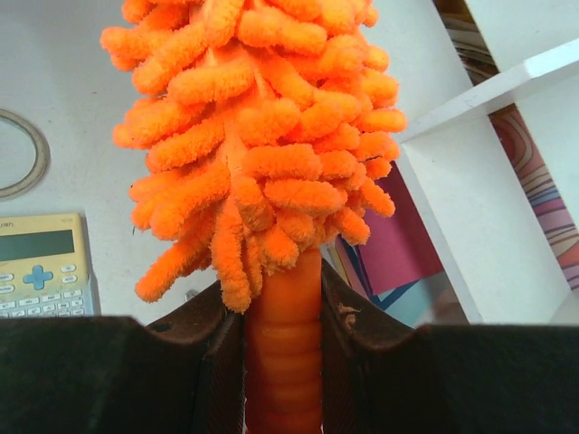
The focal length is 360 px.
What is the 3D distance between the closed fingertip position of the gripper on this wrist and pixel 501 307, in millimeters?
203

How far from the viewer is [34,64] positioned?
1.238 ft

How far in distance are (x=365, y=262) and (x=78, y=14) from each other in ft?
1.43

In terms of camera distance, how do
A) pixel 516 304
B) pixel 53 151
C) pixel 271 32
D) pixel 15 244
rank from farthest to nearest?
pixel 53 151, pixel 15 244, pixel 516 304, pixel 271 32

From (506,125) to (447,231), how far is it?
44.3 centimetres

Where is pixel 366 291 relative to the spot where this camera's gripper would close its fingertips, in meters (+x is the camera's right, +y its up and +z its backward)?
(0.079, -0.053, -0.205)

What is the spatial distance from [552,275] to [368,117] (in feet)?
1.03

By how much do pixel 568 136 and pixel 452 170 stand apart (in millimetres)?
101

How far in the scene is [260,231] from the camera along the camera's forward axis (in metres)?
0.09

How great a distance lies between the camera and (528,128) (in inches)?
12.21

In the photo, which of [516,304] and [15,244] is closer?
[516,304]

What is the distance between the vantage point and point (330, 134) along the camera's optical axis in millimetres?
91

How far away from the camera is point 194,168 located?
0.313 feet

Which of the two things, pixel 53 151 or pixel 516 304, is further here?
pixel 53 151

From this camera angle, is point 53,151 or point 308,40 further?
point 53,151

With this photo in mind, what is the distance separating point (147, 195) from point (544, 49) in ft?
1.10

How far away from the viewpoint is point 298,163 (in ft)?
0.27

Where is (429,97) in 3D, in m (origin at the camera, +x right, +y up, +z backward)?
(0.117, 0.103, -0.297)

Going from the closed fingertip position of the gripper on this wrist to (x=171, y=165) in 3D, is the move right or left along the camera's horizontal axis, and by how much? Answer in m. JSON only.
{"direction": "left", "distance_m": 0.028}

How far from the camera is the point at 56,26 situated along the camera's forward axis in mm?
400

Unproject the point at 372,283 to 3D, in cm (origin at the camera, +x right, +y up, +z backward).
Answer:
(8.4, -6.3, -35.8)

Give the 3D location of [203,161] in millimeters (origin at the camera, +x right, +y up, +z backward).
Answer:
(-23, 16, -95)

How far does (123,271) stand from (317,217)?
0.33 meters

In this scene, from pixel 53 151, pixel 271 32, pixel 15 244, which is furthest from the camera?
pixel 53 151

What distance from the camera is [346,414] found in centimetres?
6.8

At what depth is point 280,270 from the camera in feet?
0.32

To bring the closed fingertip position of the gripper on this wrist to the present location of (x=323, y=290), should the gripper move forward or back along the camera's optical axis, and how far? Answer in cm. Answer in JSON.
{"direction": "back", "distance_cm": 4.5}
